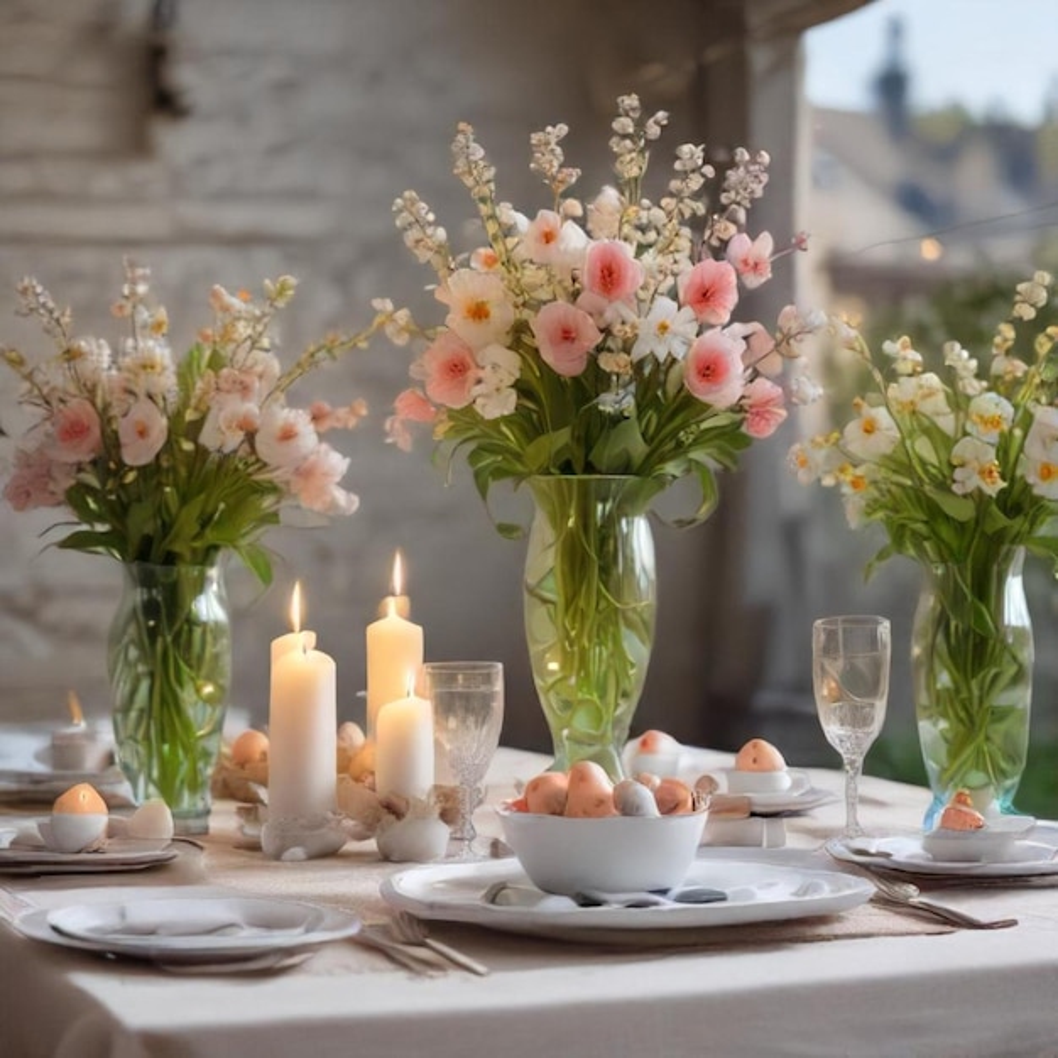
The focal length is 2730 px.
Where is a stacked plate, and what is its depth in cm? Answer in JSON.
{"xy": [191, 928], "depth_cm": 188.3}
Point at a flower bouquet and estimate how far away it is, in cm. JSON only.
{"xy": [597, 384], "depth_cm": 248.7}
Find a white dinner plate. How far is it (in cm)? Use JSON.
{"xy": [582, 921], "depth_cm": 188.1}
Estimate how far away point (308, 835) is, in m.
2.303
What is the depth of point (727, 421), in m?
2.511
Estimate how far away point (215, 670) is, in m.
2.516
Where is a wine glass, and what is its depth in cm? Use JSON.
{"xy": [850, 693], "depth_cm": 229.0}
